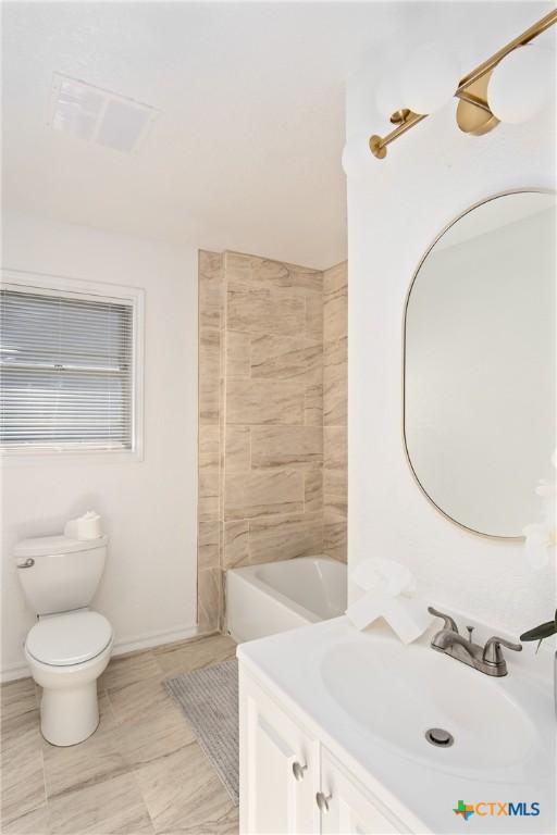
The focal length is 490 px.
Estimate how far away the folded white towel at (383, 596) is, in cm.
134.2
